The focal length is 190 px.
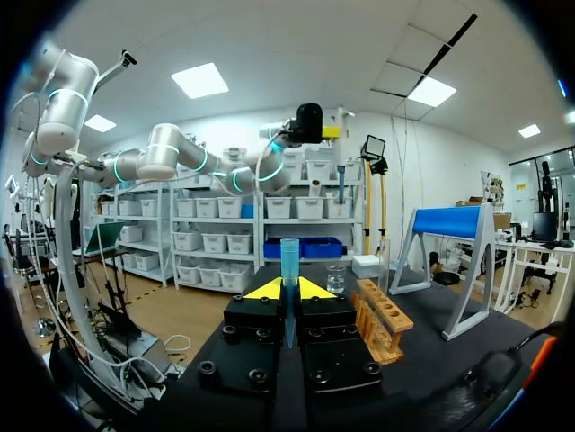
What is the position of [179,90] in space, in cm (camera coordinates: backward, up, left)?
(-184.9, 162.9, 151.7)

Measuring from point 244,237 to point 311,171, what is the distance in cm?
105.4

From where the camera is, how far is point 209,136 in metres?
2.654

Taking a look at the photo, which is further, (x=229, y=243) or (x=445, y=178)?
(x=445, y=178)

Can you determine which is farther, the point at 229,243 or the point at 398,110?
the point at 398,110

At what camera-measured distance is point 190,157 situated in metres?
0.633

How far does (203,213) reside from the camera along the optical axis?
210.8 cm

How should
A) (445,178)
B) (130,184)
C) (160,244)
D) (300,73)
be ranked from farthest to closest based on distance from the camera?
(445,178) > (130,184) > (160,244) > (300,73)

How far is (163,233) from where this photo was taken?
2.504m

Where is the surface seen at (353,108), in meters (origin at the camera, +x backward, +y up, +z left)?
(-2.514, 1.579, -0.959)

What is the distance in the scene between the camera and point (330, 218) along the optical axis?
2.038 metres

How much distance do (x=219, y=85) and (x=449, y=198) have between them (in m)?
3.961

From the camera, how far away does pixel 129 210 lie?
2.165 meters

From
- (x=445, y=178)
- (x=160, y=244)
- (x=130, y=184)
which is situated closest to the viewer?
(x=160, y=244)

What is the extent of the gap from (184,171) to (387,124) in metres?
3.064

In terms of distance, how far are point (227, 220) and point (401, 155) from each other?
265.9 centimetres

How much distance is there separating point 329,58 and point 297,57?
332mm

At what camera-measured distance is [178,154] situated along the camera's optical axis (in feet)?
1.794

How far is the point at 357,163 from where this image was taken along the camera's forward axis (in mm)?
2024

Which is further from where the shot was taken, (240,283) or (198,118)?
(198,118)

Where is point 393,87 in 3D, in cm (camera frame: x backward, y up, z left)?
(-182.2, 160.1, -132.4)

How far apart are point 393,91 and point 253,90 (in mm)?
1878

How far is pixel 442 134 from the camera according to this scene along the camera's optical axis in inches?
98.02
